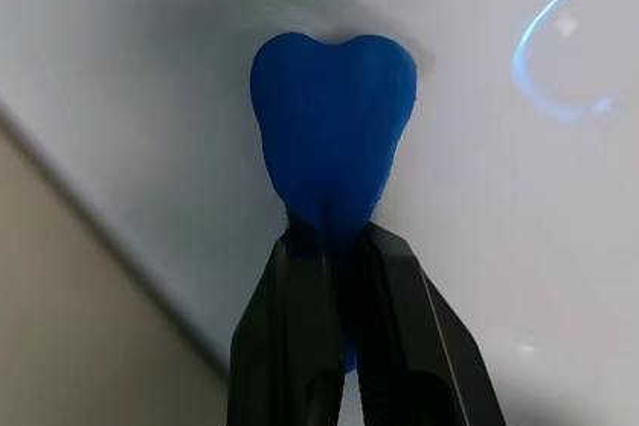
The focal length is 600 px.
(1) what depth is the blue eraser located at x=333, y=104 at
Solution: 121 mm
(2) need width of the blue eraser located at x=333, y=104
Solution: 27 mm
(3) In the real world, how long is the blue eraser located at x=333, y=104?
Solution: 41 mm
